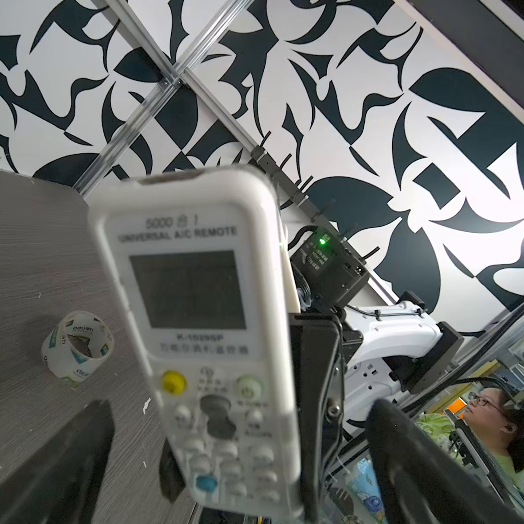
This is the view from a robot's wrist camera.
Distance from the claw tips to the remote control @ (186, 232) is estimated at 6.2 cm.
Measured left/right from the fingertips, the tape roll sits 22.1 cm to the left.
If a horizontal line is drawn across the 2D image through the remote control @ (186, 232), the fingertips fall below it.
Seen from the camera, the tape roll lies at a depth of 40.2 cm.
